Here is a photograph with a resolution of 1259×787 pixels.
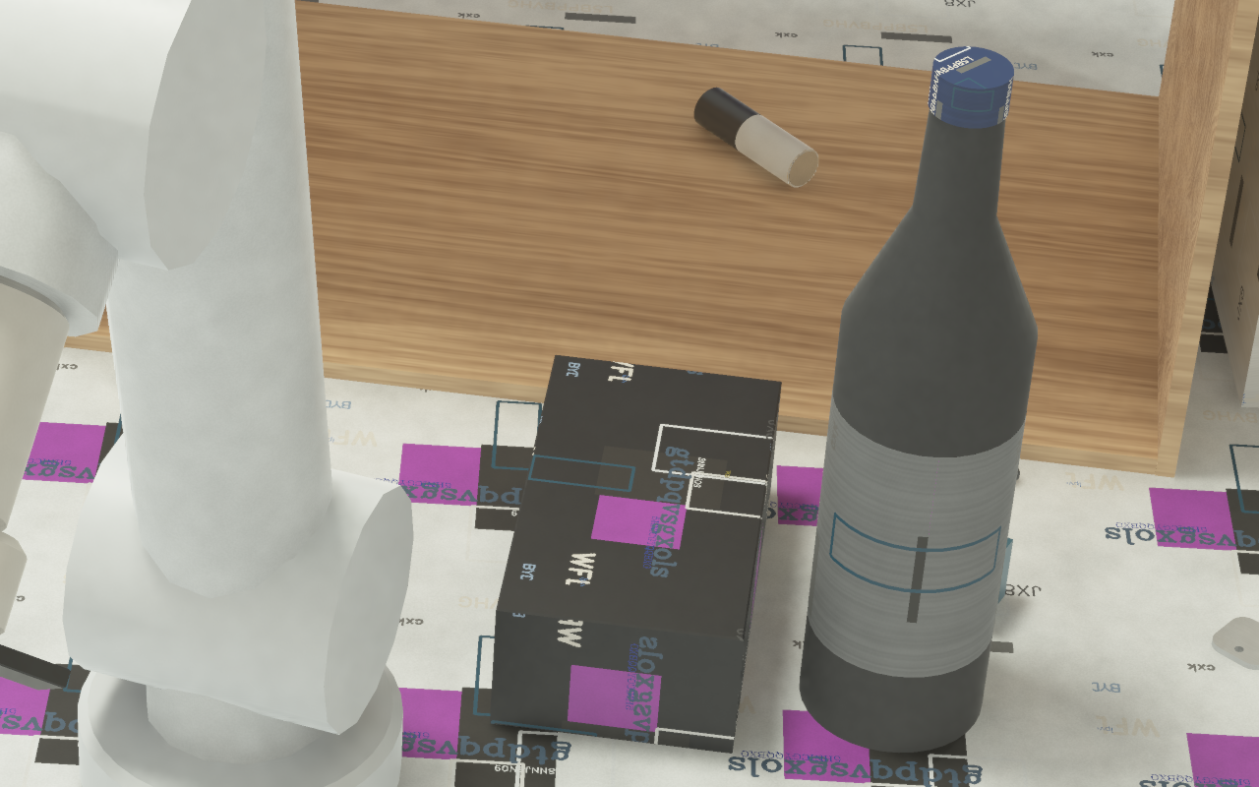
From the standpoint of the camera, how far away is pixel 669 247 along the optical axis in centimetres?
183.7

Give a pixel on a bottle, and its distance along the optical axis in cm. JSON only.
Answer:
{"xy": [924, 443], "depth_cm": 147.3}

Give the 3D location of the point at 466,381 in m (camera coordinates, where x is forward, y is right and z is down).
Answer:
(1.742, -0.073, -0.006)

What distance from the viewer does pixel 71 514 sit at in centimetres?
165.8

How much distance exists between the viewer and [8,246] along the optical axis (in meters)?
1.135

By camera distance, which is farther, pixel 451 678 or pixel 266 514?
pixel 451 678

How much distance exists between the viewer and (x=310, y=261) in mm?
1347

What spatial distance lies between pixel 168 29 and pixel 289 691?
1.223 ft

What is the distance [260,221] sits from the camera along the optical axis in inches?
51.14

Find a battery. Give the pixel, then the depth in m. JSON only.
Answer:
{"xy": [756, 137], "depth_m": 1.888}

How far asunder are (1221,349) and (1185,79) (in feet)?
0.421

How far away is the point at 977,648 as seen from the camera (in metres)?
1.550

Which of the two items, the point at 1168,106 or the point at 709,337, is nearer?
the point at 709,337

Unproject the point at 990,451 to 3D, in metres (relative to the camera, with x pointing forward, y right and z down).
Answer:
(1.484, 0.139, 0.022)

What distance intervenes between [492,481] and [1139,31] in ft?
1.755

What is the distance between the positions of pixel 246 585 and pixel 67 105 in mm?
330

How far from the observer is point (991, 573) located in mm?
1530

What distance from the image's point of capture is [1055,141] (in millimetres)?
1936

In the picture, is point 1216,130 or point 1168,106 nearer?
point 1216,130
